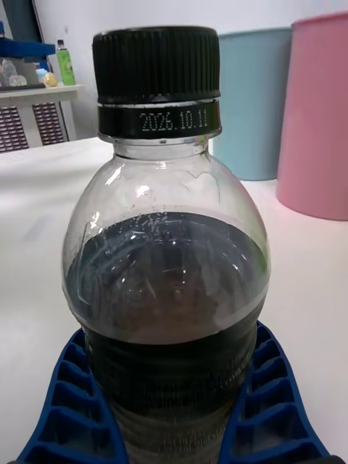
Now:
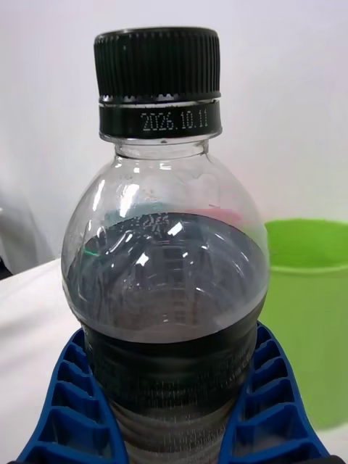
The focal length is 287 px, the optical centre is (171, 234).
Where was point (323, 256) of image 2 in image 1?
out of view
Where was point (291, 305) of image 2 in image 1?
out of view
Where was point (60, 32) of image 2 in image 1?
out of view
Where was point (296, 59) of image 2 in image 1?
out of view
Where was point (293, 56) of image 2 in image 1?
out of view
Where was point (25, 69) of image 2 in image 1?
out of view
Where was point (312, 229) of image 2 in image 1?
out of view
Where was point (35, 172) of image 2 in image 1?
hidden
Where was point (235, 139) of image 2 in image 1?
out of view
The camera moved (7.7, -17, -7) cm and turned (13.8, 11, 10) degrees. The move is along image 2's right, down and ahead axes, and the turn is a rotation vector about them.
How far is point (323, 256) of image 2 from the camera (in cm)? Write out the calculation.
Match in image 1: out of view, so can't triangulate
Depth ≈ 39.3 cm
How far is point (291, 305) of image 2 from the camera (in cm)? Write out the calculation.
Match in image 1: out of view, so can't triangulate
Depth ≈ 29.5 cm
